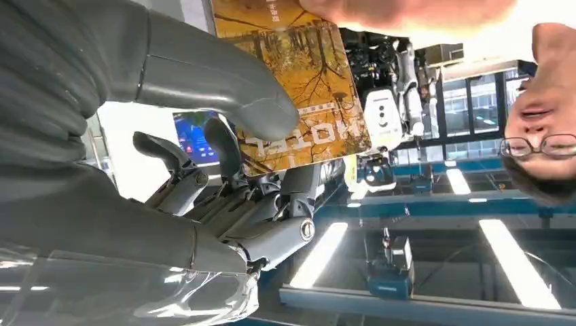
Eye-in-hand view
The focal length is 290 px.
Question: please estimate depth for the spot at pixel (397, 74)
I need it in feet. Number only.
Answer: 6.3

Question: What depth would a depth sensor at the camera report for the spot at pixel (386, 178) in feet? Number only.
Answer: 6.3

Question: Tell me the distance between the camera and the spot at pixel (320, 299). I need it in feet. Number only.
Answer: 7.3

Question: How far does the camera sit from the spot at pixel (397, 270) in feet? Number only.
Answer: 6.3

